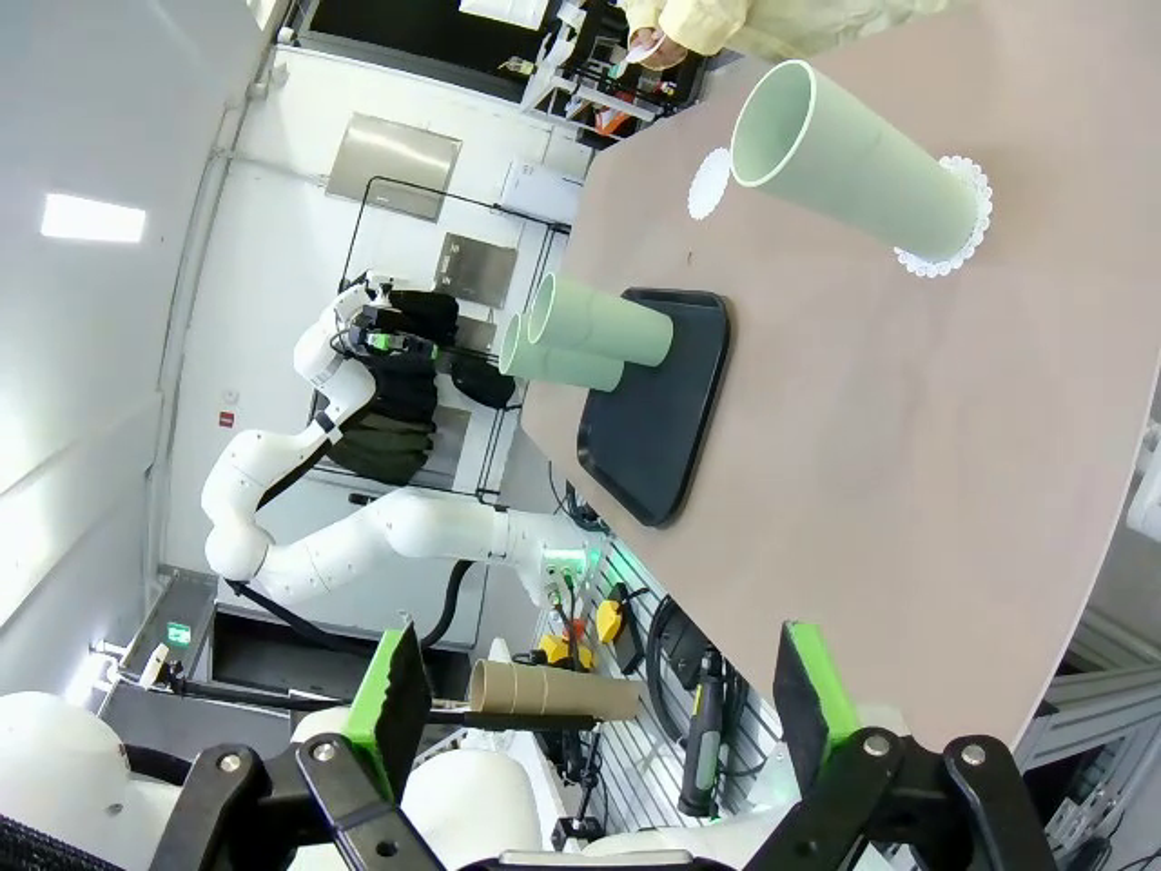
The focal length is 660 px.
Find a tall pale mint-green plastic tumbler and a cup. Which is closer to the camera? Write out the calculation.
Tall pale mint-green plastic tumbler: at (808, 144), depth ≈ 31.6 cm
Cup: at (577, 318), depth ≈ 72.0 cm
Comparison: 31.6 < 72.0
Closer: tall pale mint-green plastic tumbler
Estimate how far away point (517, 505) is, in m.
4.319
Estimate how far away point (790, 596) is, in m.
0.494
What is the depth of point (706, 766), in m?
0.718
